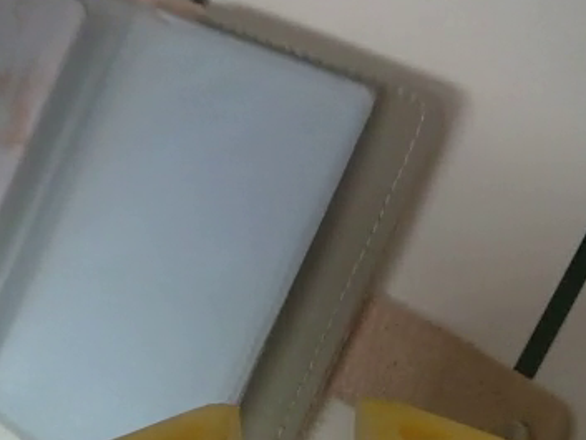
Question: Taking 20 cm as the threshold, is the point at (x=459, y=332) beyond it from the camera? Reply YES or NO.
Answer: NO.

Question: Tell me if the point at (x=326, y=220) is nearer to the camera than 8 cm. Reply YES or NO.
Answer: NO.

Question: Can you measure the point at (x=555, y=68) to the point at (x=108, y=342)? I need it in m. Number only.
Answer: 0.106

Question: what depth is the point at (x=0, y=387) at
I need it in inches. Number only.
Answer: 5.6

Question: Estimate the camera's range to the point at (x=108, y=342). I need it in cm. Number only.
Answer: 13.8

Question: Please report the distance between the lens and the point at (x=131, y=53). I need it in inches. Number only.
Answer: 5.6

